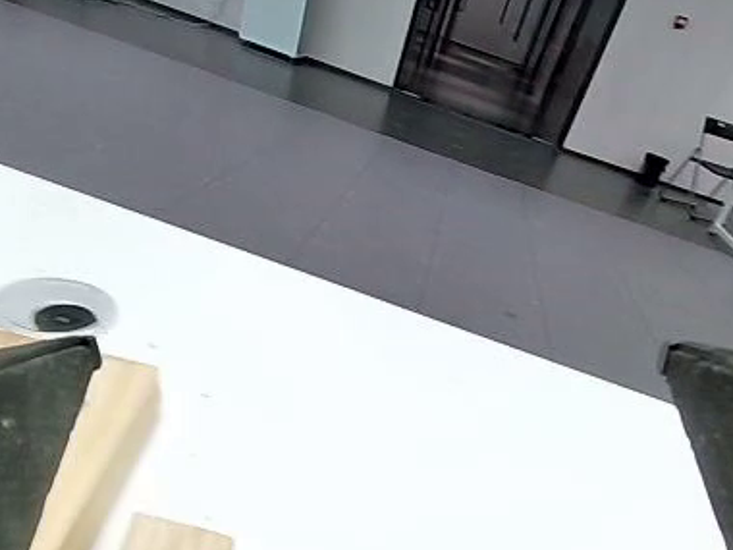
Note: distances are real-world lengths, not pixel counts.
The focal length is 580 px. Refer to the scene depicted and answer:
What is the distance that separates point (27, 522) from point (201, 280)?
0.316 meters

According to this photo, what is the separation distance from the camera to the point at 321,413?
0.302m

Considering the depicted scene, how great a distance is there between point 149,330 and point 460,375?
7.48 inches

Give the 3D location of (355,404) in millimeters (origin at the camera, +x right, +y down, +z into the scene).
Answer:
(-6, 72, 319)

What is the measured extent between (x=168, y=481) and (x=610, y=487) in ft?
0.766

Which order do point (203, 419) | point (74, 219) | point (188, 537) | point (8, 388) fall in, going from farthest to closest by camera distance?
point (74, 219), point (203, 419), point (188, 537), point (8, 388)

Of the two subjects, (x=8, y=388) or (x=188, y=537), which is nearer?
(x=8, y=388)

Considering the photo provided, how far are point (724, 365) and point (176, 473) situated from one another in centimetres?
22.0

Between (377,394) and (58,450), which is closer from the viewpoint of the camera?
(58,450)

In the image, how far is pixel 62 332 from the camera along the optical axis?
304 millimetres

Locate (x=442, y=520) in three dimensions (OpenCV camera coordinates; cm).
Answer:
(3.5, 11.3, 26.0)

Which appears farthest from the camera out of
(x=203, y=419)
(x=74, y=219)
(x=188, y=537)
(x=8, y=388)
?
(x=74, y=219)

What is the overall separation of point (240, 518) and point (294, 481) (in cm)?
3.2

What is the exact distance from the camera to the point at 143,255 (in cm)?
39.4

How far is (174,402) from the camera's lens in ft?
0.922

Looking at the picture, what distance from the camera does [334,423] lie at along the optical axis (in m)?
0.299

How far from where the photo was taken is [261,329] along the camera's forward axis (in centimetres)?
35.6

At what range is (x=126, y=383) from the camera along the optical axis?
0.246 m

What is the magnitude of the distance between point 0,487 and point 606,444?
0.348 meters

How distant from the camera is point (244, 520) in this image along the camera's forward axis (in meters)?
0.231

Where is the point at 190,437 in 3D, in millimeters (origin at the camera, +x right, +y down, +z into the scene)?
(-80, 74, 263)

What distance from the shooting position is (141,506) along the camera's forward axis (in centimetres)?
22.2
